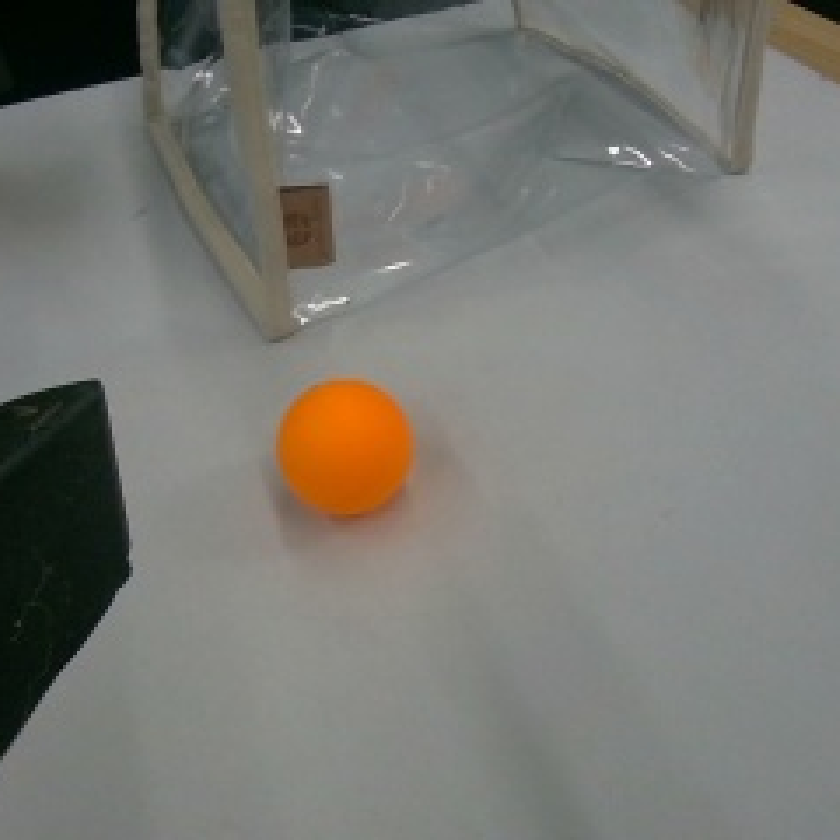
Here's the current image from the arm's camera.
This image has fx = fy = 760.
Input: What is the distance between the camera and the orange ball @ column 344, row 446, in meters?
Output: Looks like 0.213 meters.
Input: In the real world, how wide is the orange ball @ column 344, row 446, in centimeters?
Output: Approximately 3.8 centimeters.
